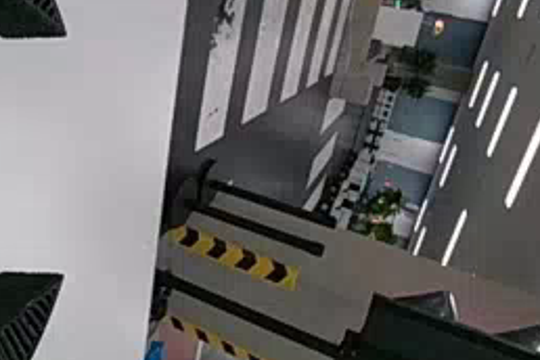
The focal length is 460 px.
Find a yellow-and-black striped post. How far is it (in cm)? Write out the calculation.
Pixel: (199, 243)
Edge pixels: (171, 231), (296, 280)
Apparent size = sqrt((296 - 171)**2 + (280 - 231)**2) = 134 px
Physical size ~ 79.2 cm
Depth = focal length * physical size / apparent size = 460 * 79.2 / 134 = 271.9 cm
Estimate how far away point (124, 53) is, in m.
0.543
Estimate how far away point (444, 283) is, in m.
2.766
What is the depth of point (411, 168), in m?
14.466
